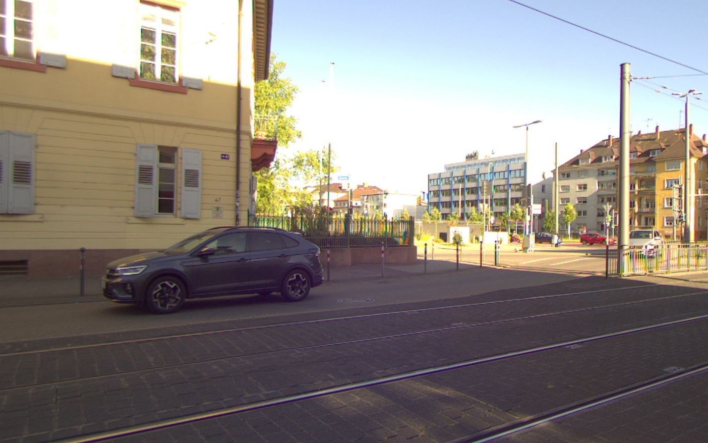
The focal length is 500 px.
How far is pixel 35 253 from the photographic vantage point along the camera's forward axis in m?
13.6

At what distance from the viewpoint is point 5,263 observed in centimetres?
1379

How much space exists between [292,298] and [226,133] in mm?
7600

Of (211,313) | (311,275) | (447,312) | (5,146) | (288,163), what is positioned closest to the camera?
(447,312)

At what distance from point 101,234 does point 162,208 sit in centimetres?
435

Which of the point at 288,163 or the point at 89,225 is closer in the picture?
the point at 89,225

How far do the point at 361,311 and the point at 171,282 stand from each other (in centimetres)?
341

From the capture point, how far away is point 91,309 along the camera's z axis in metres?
9.06

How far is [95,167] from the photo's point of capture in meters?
14.3

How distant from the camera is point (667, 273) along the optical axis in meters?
14.7

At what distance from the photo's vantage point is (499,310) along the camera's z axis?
831 cm

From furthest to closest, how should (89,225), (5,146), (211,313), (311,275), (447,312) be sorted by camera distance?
(89,225)
(5,146)
(311,275)
(211,313)
(447,312)

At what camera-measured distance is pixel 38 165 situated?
13.7 metres

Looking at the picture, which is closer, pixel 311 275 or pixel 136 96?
pixel 311 275

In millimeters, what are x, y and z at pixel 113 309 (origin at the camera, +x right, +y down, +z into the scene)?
(-4200, 1483, 8973)

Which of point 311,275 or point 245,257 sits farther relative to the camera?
point 311,275

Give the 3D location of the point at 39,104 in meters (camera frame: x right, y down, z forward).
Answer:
(-8.23, -2.94, 13.65)

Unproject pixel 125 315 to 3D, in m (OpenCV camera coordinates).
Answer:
(-3.73, 1.48, 8.40)

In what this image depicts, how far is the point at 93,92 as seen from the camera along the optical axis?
14229mm

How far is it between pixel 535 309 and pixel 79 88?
13034 mm

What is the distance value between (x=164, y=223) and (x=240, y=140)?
3398 mm

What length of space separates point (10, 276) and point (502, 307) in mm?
12100

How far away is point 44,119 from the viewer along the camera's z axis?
45.0 ft
